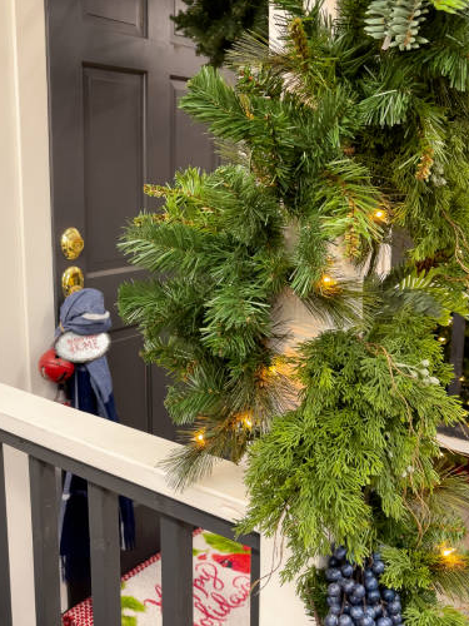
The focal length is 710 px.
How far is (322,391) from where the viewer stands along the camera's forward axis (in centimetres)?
82

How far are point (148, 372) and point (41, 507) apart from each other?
116 cm

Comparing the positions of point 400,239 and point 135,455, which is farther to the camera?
point 135,455

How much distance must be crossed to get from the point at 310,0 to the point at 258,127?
0.21 metres

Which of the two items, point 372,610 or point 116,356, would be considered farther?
point 116,356

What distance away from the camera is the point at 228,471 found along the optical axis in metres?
1.14

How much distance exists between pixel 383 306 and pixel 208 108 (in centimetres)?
33

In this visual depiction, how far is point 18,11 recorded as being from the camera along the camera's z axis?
6.50ft

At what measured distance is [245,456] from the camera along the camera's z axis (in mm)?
1131

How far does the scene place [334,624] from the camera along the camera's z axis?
2.81 feet

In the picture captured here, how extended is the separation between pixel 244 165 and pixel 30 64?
1.41 m

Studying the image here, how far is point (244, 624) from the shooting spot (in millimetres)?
2290

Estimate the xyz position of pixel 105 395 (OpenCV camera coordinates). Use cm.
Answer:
(-39, 25, 219)

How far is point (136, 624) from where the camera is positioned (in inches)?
88.7

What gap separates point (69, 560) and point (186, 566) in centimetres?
122

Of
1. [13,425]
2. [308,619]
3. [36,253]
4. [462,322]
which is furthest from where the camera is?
[462,322]

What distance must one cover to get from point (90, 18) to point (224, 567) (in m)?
1.88

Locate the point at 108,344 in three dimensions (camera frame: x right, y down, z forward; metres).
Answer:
(-0.39, 0.10, 2.19)

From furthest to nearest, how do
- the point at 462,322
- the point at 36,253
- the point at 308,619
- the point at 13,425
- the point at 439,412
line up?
the point at 462,322 > the point at 36,253 > the point at 13,425 > the point at 308,619 > the point at 439,412

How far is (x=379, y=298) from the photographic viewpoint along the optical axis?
900 mm

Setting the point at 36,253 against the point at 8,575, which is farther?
the point at 36,253

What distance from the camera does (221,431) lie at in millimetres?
1010

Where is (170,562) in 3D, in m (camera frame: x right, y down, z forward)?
(-0.11, 0.43, 1.23)
